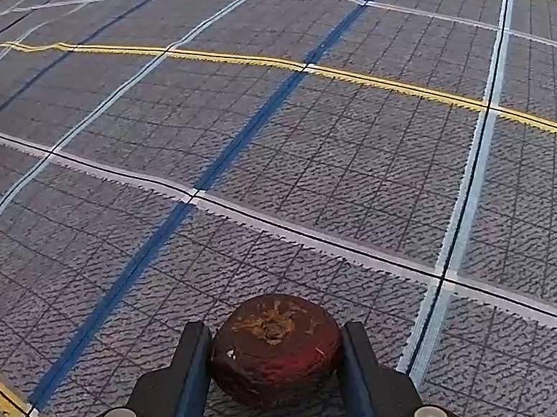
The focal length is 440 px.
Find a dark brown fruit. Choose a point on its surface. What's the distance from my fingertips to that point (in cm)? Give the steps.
Where the fingertips would meet: pixel (275, 342), depth ≈ 12.9 cm
Dark brown fruit: pixel (277, 347), depth ≈ 10.2 cm
Forward = object depth - fingertip depth = 10.2 - 12.9 = -2.7 cm
Right of the fingertips ≈ 0.0 cm
Down from the fingertips ≈ -0.6 cm
Straight-line distance = √(forward² + right² + down²) = √((-2.7)² + 0.0² + (-0.6)²) = 2.8 cm
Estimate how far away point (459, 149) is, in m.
0.182
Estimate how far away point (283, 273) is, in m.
0.152
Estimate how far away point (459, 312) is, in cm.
13.1
